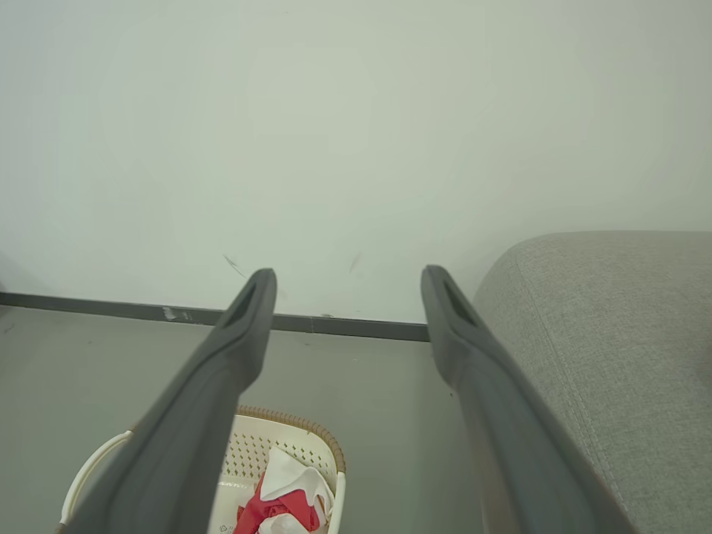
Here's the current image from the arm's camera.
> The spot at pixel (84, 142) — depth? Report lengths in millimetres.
It's about 619 millimetres away.
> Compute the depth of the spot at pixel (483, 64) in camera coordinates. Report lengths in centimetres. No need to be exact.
Somewhere near 50 centimetres.
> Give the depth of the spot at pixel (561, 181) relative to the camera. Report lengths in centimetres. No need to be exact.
Roughly 57 centimetres.
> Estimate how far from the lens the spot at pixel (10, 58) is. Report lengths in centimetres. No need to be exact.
Maybe 55 centimetres.
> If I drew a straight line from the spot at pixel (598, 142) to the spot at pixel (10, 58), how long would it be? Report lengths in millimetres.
898 millimetres
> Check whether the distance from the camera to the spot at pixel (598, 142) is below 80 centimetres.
yes
